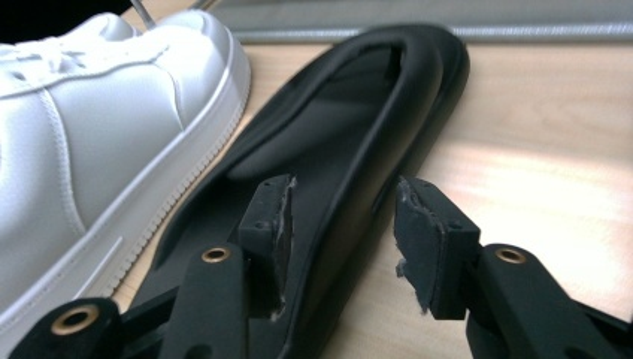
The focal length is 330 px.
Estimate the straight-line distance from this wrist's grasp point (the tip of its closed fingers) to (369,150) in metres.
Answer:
0.034

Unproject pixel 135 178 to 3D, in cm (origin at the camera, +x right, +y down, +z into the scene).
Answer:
(-10.3, 0.0, 18.4)

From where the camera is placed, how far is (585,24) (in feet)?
0.661

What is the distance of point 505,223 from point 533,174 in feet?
0.107

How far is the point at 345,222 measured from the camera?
0.432ft

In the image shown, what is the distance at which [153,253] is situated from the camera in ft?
0.640

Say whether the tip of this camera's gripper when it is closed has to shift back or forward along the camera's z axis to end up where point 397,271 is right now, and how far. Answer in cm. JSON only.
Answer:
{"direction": "forward", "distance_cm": 3.4}

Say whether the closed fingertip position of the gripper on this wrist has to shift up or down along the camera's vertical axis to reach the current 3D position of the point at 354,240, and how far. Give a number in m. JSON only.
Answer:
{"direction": "down", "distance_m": 0.020}

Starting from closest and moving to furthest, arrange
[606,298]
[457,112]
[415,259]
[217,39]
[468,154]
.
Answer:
[415,259]
[606,298]
[468,154]
[457,112]
[217,39]

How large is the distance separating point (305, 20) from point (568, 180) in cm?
26.3

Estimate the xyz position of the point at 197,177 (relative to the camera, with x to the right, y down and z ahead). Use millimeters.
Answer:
(-82, -1, 224)

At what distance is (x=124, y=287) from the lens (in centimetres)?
18.6

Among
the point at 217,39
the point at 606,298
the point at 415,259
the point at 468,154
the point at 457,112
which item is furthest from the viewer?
the point at 217,39

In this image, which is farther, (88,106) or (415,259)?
(88,106)

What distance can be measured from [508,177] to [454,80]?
0.213ft

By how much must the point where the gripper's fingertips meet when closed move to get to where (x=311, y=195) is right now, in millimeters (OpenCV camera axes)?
(-11, 2, 64)

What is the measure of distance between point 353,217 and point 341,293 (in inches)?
1.32

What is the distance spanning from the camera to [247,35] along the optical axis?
322 millimetres

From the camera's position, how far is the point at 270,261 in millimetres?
74

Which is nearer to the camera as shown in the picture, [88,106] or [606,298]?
[606,298]

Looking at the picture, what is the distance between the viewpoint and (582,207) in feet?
0.470

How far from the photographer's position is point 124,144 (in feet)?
0.581

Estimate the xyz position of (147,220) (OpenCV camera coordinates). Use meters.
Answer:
(-0.102, 0.025, 0.195)

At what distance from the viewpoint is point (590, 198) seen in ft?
0.476

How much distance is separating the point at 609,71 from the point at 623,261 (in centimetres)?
12.0

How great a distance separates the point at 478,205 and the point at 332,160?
7.9 cm

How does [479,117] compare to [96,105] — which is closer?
[96,105]
